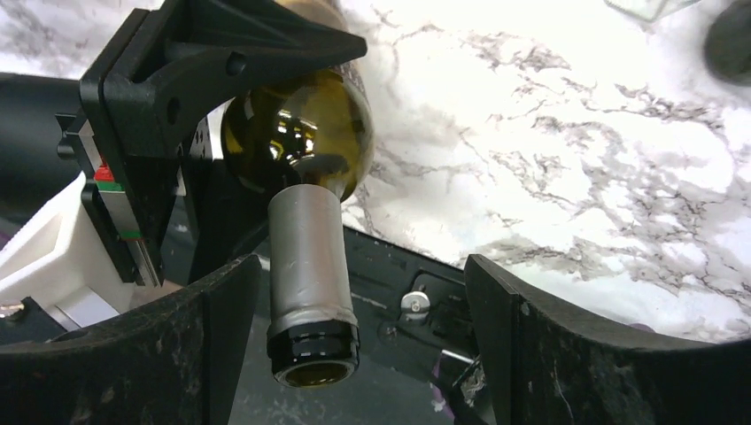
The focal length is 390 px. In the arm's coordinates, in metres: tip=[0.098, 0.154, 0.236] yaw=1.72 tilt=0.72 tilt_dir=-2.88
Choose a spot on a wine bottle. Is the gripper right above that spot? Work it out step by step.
Wine bottle: at (298, 124)
Going straight down, the gripper lands at: (364, 263)
Offset right in the image ≈ -0.030 m
Offset up in the image ≈ 0.054 m
Image right, in the arm's axes = (cos(yaw), sin(yaw)) = (cos(1.72), sin(1.72)) = (-0.149, 0.989)
Image up, in the arm's axes = (-sin(yaw), cos(yaw)) = (-0.989, -0.149)
Move = offset right × image right + offset up × image up = -0.030 × (-0.149, 0.989) + 0.054 × (-0.989, -0.149) = (-0.049, -0.038) m
Goal = tip + move = (0.098, 0.154) + (-0.049, -0.038) = (0.049, 0.116) m
Length of the move = √((-0.049)² + (-0.038)²) = 0.062 m
Lined up (within 0.02 m)? 0.062 ≥ 0.02, so no
